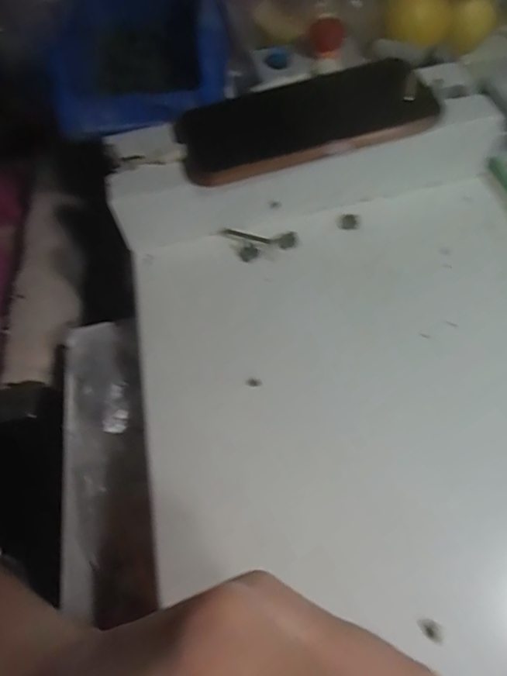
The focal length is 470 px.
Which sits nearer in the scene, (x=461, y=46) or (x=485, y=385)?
(x=461, y=46)

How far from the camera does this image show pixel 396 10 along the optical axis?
15.41 inches

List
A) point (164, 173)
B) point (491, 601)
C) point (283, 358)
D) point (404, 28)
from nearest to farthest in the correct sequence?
point (164, 173), point (404, 28), point (283, 358), point (491, 601)

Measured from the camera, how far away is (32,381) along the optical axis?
0.366 meters

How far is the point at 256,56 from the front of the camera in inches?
15.10

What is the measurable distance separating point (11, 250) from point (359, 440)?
43.4 cm

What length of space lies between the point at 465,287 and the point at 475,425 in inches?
7.03

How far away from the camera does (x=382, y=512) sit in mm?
594

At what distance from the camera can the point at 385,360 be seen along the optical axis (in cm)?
54.5

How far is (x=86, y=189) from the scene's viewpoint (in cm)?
48.1

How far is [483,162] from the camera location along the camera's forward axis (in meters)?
0.329

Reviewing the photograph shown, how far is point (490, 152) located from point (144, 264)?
0.249 meters

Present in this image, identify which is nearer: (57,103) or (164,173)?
(164,173)

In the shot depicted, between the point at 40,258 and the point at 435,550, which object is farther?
the point at 435,550

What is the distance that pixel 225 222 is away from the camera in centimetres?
32.7

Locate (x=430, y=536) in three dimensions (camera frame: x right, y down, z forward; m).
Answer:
(0.222, 0.250, 0.596)

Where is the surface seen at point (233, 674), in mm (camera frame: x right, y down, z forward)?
(-4, 71, 101)

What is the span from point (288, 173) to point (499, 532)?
0.512 metres

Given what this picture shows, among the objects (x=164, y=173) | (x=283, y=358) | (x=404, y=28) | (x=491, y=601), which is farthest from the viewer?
(x=491, y=601)

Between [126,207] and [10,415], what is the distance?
17.9cm

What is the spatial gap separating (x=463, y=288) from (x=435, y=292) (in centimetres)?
2.7

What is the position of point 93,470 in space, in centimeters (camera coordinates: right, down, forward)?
(-10.3, 8.5, 30.4)

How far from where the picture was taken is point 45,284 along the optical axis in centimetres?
41.7
